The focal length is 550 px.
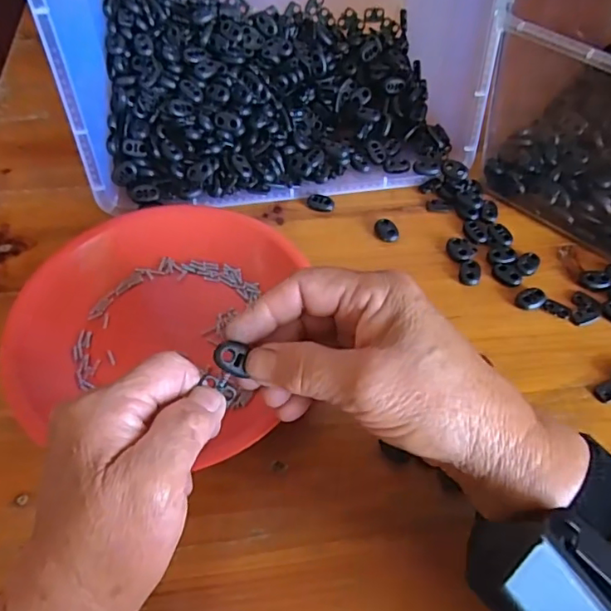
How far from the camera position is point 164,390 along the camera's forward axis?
236 millimetres

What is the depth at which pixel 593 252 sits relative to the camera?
0.42 meters

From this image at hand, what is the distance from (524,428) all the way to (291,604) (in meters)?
0.15

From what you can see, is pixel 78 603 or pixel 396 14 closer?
pixel 78 603

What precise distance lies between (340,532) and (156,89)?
351 mm

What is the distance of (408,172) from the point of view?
1.491 ft

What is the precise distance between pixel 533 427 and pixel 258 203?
0.941ft

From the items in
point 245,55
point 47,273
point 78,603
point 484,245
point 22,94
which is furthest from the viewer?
point 22,94

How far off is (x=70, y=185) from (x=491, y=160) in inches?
13.72

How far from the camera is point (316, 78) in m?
0.48

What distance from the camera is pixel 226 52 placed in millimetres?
456

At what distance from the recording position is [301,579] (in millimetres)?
291

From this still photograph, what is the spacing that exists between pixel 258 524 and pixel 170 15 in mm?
395

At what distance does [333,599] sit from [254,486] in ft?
0.24

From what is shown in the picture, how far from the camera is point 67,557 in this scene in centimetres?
19.9

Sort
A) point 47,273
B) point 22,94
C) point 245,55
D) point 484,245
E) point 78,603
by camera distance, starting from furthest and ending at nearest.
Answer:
1. point 22,94
2. point 245,55
3. point 484,245
4. point 47,273
5. point 78,603

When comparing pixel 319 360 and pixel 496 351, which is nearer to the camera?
pixel 319 360

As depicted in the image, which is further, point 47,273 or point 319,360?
point 47,273

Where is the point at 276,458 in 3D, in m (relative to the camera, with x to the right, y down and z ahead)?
(-0.018, 0.091, 0.329)

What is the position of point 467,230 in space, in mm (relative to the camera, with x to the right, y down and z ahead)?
(126, -58, 428)

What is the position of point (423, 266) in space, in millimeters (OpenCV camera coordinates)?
(88, -29, 412)

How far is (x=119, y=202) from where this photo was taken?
0.43 meters

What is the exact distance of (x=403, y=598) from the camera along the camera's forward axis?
0.29 metres
